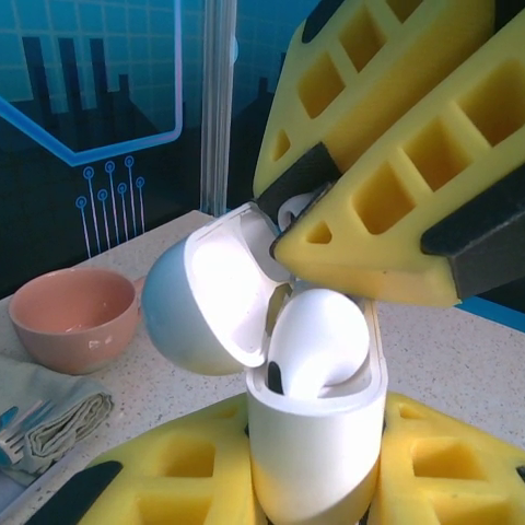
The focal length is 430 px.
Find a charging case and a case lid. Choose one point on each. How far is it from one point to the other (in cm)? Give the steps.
Charging case: pixel (314, 443), depth ~ 5.5 cm
Case lid: pixel (213, 301), depth ~ 6.9 cm
Difference across the image ~ 2.4 cm
Depth difference = 6.9 - 5.5 = 1.4 cm
Straight-line distance = sqrt(difference across the image**2 + depth difference**2) = sqrt(2.4**2 + 1.4**2) = 2.8 cm
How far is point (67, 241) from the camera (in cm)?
59.9
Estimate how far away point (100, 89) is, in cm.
56.6
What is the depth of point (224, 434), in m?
0.067
